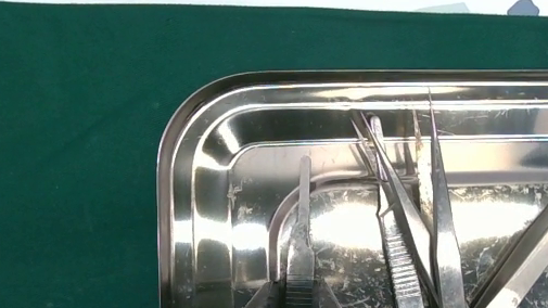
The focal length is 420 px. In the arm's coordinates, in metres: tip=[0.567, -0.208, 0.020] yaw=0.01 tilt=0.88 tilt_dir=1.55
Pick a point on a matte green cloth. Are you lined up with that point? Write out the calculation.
Matte green cloth: at (78, 87)
Spot straight below the gripper: (297, 287)
Error right in the picture ≈ -0.080 m
Error up in the picture ≈ 0.072 m
Picture right, in the arm's axes = (cos(yaw), sin(yaw)) = (cos(0.01), sin(0.01)) = (1.000, 0.010)
Picture up, in the arm's axes = (-sin(yaw), cos(yaw)) = (-0.010, 1.000)
Move = error right × picture right + error up × picture up = -0.080 × (1.000, 0.010) + 0.072 × (-0.010, 1.000) = (-0.081, 0.071) m
New position = tip + move = (0.567, -0.208) + (-0.081, 0.071) = (0.486, -0.137) m
Distance to move = √((-0.081)² + 0.071²) = 0.108 m
Lined up (within 0.02 m)? 0.108 ≥ 0.02, so no
